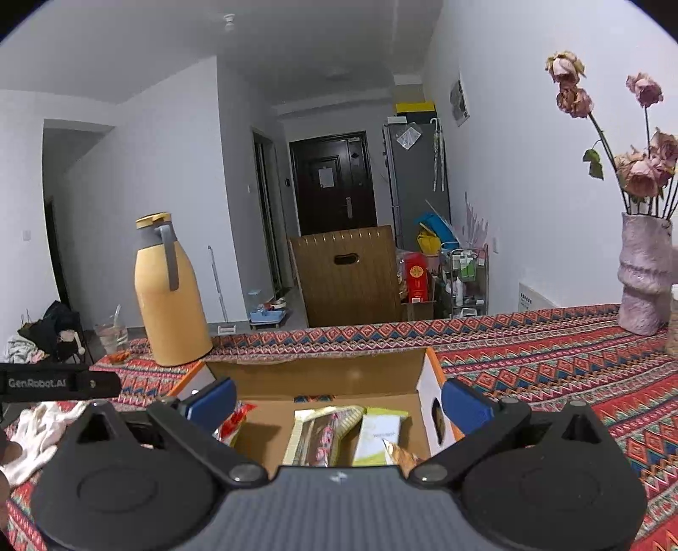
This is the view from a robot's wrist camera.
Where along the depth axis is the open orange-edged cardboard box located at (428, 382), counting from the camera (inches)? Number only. 14.6
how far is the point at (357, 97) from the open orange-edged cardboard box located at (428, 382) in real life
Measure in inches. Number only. 180.3
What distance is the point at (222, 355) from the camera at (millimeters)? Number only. 618
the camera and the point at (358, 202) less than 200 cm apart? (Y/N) N
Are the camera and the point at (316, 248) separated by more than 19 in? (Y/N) Y
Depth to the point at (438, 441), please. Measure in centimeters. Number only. 28.5
